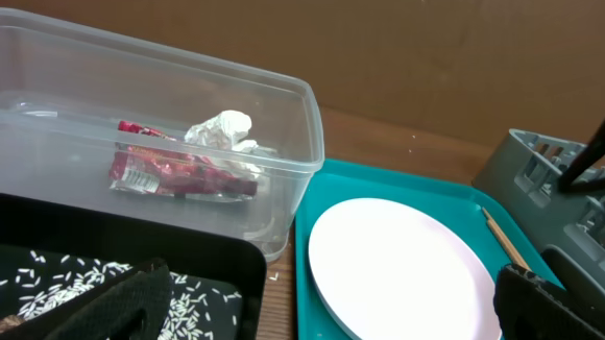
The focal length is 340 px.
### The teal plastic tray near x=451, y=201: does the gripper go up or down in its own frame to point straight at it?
It's down.

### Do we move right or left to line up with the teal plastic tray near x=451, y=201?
Confirmed: right.

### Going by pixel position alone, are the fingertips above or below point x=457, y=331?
The fingertips appear above point x=457, y=331 in the image.

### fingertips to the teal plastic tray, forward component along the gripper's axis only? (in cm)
33.0cm.

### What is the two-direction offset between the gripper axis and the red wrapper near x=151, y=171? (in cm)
You'd move 12.7cm to the left and 4.0cm down.

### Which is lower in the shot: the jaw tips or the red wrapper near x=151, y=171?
The jaw tips are lower in the shot.

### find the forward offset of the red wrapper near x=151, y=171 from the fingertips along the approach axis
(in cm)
13.5cm.

